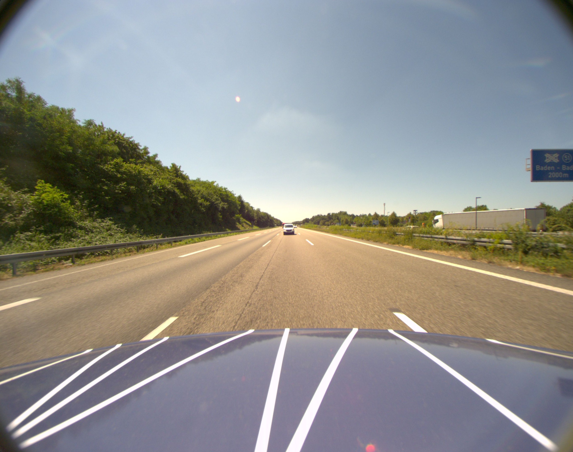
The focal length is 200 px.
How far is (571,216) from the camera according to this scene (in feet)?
102

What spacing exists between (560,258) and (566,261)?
0.16 m

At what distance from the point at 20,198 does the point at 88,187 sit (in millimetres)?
6396

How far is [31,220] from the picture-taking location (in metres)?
10.8

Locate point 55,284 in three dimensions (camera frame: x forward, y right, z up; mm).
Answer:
(6333, -7320, -1761)

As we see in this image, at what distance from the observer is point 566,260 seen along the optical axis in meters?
5.85

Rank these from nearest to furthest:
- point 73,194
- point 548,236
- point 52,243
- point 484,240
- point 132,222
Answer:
point 548,236, point 484,240, point 52,243, point 73,194, point 132,222

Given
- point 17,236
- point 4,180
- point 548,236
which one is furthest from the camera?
point 4,180

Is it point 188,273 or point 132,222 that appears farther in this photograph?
point 132,222

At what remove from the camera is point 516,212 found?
2717cm

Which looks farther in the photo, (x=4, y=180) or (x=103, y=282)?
(x=4, y=180)

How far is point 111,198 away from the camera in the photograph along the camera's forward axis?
17.6m

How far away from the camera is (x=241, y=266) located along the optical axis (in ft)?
27.7

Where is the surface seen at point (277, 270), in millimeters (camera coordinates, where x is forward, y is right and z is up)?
(7382, -357, -1564)

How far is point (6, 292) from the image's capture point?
5.62 m

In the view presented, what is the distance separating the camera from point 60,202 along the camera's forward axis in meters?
12.1

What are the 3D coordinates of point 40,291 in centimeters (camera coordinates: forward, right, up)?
(554, -681, -175)

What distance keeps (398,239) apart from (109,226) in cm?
2225

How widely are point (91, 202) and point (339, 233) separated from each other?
1074 inches

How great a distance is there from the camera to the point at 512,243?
7181 mm

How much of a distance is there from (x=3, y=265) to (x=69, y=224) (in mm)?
7504

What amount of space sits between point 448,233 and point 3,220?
72.5 ft

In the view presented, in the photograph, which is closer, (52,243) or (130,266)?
(130,266)
